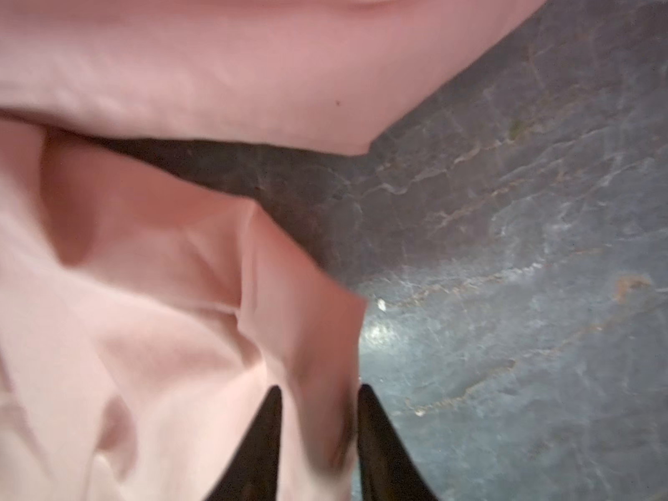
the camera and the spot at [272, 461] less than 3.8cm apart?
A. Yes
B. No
B.

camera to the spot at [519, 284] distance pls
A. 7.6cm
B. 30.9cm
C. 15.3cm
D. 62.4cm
C.

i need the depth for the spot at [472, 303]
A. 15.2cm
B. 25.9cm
A.

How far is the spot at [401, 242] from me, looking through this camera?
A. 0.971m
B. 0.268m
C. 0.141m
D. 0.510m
C.

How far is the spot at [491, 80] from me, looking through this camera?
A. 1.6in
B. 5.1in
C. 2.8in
B.

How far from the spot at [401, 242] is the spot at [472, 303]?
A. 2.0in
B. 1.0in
A.

